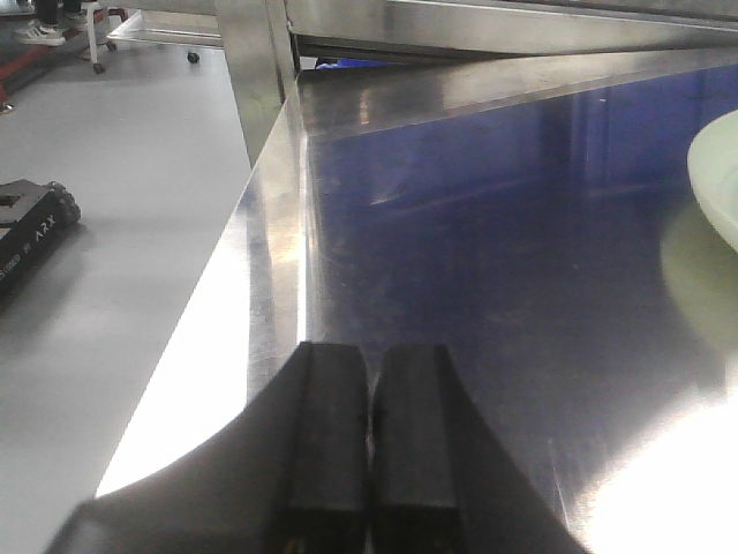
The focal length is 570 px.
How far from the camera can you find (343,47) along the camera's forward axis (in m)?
0.575

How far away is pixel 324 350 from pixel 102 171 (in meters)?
2.333

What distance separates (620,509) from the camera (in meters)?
0.175

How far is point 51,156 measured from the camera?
234.9cm

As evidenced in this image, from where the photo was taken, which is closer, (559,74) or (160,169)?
(559,74)

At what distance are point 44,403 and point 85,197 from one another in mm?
956

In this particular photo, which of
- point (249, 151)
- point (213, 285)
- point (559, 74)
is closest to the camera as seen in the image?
point (213, 285)

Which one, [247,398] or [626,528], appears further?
[247,398]

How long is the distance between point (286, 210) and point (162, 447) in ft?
0.543

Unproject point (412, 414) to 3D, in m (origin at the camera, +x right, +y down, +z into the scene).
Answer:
(0.008, 0.025, 0.086)

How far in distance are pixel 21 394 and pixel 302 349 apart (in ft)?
4.847

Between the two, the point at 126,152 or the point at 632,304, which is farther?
the point at 126,152

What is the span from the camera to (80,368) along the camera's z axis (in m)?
1.383

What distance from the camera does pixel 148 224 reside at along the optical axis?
6.108ft

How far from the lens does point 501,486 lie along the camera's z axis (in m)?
0.072

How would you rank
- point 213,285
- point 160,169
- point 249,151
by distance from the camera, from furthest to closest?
point 160,169 → point 249,151 → point 213,285

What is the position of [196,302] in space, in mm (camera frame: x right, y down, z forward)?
(-75, 24, 267)

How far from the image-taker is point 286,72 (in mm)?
582

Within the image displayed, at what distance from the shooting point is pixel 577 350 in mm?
237

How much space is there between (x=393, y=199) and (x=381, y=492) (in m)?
0.292

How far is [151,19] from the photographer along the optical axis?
604mm

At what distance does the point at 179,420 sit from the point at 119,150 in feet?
7.794

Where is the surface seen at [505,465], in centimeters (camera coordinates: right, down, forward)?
(2.0, 2.9, 7.7)
